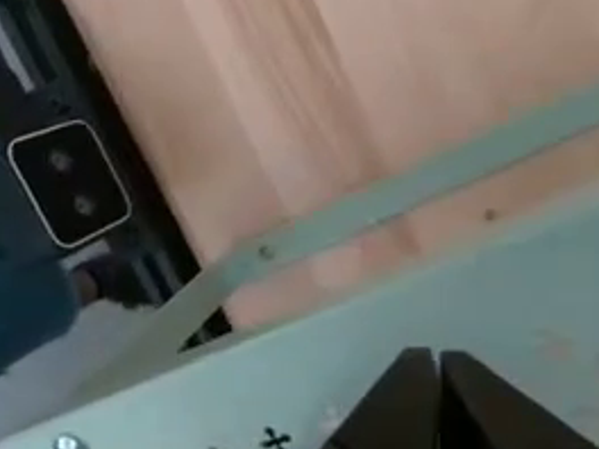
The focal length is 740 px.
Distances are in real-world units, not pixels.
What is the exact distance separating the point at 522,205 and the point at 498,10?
6.8cm

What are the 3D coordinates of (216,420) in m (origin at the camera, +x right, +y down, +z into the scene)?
(-0.018, 0.043, 0.163)

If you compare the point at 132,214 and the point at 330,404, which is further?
the point at 132,214

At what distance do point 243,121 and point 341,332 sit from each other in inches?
6.34

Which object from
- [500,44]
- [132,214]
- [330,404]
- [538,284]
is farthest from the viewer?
[132,214]

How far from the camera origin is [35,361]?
1.501m

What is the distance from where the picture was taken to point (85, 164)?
11.36 inches

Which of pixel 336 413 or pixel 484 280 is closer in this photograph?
pixel 484 280

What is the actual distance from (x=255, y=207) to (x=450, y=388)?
0.217m

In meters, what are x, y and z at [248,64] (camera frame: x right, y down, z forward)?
(-0.018, -0.060, 0.282)

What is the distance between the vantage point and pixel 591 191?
0.123m

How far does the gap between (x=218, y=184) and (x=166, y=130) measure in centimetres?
3.0

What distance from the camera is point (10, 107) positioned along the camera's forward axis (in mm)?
282

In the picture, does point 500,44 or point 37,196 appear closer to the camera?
point 500,44

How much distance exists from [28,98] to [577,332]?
23.1 centimetres

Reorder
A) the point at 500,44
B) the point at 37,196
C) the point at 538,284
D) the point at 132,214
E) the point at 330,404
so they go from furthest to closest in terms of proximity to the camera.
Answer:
the point at 132,214, the point at 37,196, the point at 500,44, the point at 330,404, the point at 538,284

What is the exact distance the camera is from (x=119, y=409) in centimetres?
17.2

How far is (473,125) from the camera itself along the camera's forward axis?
25.9 centimetres

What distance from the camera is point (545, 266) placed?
124mm

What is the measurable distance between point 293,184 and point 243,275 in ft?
0.135

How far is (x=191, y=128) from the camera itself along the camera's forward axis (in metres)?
0.300

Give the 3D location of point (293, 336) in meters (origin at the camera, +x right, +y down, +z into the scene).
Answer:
(-0.001, 0.023, 0.149)

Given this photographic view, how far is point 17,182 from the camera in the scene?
26.7 centimetres
